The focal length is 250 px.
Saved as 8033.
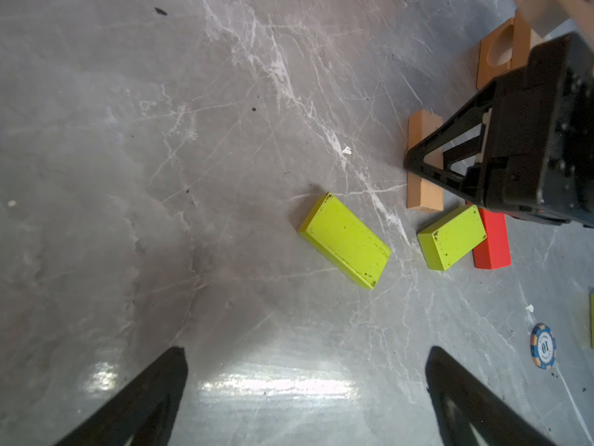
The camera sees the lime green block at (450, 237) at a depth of 19.3 centimetres.
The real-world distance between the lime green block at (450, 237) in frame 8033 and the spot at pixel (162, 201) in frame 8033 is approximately 20.3 centimetres.
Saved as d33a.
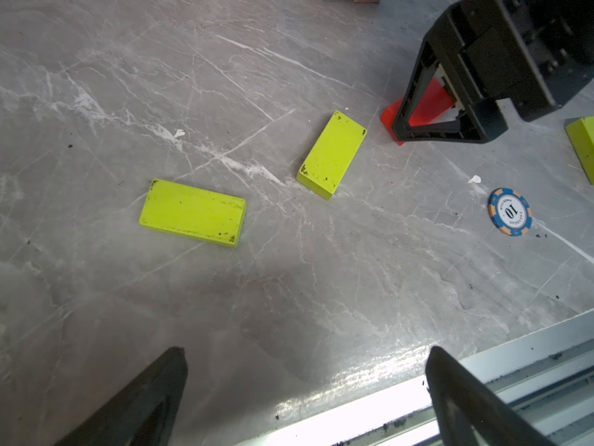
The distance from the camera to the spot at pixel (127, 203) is 17.5 centimetres.
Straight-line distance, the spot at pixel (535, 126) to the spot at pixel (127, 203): 36.7 centimetres.
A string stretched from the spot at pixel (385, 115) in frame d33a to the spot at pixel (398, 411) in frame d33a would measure 20.8 centimetres.
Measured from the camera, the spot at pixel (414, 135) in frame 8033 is 20.1 centimetres away.
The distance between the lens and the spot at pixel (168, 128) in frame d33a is 19.0 centimetres.
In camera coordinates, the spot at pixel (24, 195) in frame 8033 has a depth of 11.8 centimetres.
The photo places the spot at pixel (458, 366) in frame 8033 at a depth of 7.8 centimetres.
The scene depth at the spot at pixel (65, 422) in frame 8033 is 11.7 centimetres.
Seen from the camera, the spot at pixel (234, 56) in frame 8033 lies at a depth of 15.9 centimetres.
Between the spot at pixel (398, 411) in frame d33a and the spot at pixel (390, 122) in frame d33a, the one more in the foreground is the spot at pixel (398, 411) in frame d33a.
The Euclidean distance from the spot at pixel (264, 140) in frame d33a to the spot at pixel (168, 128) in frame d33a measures 7.1 centimetres.
